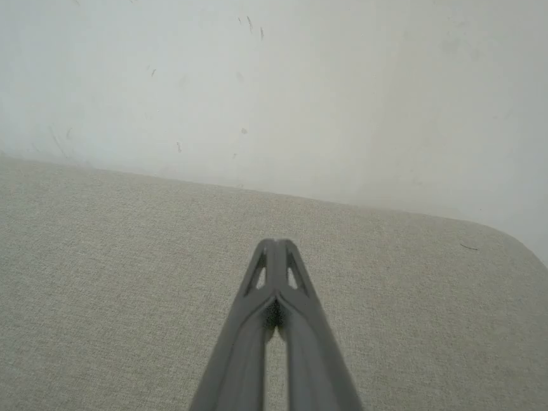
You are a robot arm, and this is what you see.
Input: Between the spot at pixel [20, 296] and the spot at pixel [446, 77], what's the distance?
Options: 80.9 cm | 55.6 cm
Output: 55.6 cm
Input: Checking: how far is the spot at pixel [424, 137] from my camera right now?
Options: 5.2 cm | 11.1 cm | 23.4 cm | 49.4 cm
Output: 49.4 cm
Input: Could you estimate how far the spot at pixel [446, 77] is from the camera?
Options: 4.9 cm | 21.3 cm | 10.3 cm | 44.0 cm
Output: 44.0 cm
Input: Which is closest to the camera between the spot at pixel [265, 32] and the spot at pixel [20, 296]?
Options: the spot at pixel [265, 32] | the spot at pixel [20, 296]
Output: the spot at pixel [20, 296]
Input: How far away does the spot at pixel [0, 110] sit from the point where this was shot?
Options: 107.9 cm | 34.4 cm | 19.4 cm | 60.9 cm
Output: 60.9 cm
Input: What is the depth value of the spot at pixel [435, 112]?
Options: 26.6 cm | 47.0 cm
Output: 47.0 cm
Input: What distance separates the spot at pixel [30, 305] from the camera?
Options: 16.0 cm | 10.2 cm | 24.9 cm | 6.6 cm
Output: 24.9 cm
